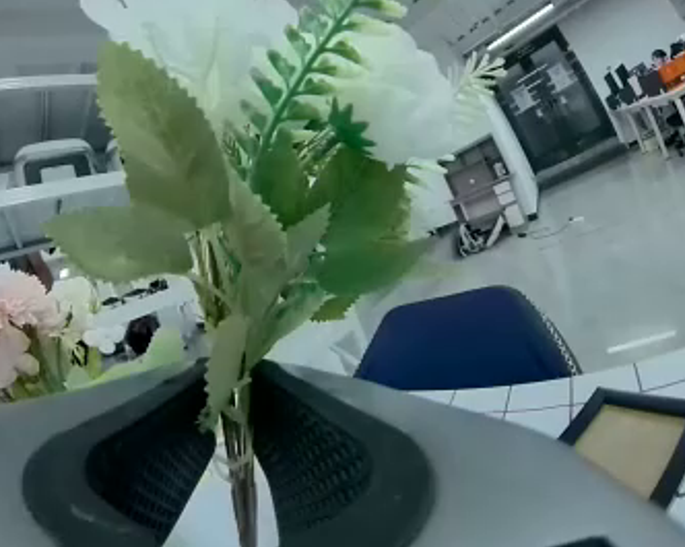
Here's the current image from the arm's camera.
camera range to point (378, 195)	10 cm
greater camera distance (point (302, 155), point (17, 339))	point (17, 339)
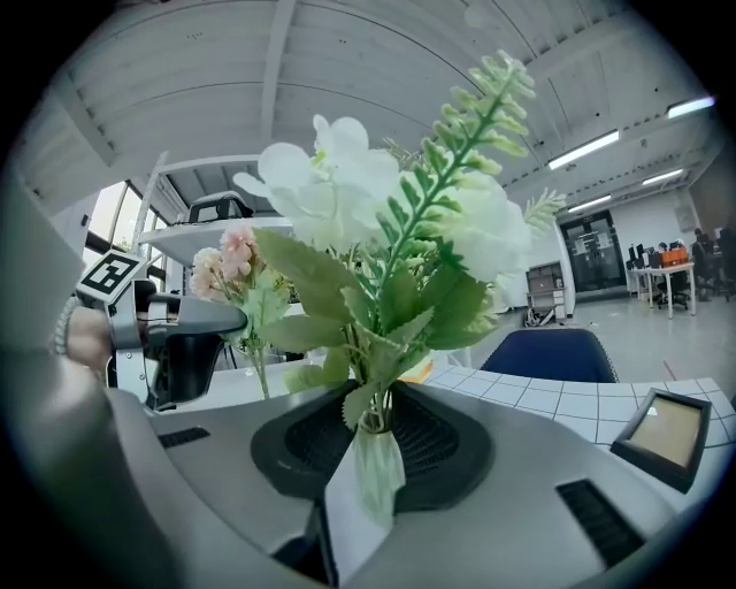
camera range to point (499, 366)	41 cm
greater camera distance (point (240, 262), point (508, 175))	point (508, 175)
